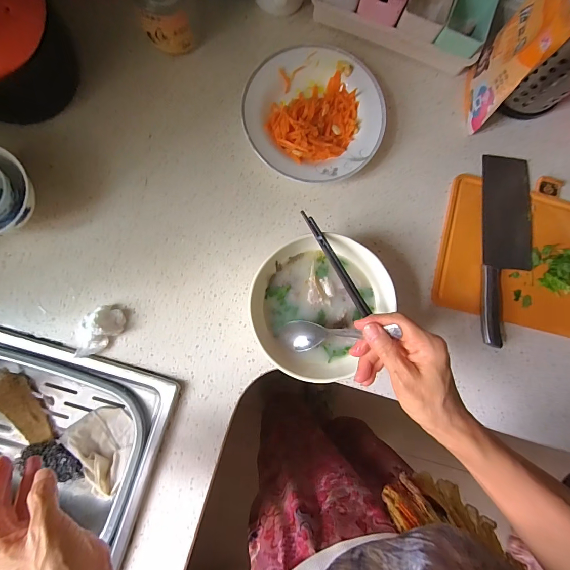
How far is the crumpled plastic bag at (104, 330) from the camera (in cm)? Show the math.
Opposite edges: (74, 356), (124, 307)
True span: about 9.0 cm
Span in pixels = sqrt((124 - 74)^2 + (356 - 307)^2) = 70 px
Focal length: about 330 px
Depth = focal length * true span / span in pixels = 330 * 9.0 / 70 = 42.4 cm
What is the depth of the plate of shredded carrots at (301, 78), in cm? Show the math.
Opposite edges: (241, 114), (386, 114)
True span: about 20.6 cm
Span in pixels = 386 - 241 = 145 px
Depth = focal length * true span / span in pixels = 330 * 20.6 / 145 = 46.9 cm
